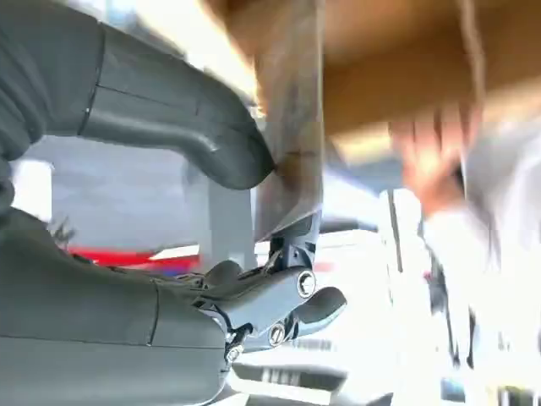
1. Which one is closer to the lens, the point at (339, 37) or the point at (490, 46), in this image?
point at (490, 46)
2. How far is the point at (348, 24) from me, looking through this camera (centimeters)?
20.8
3. Checking: how far is the point at (496, 82) from my camera right now (centimeters)?
18.3
4. Find the real distance, not the image one, between the point at (330, 259) and the point at (371, 33). In centimeters, please.
470.3
5. the depth at the point at (510, 42) (centimeters)?
18.3
6. From the camera, how far is the point at (371, 33) (centimeters)?
21.3
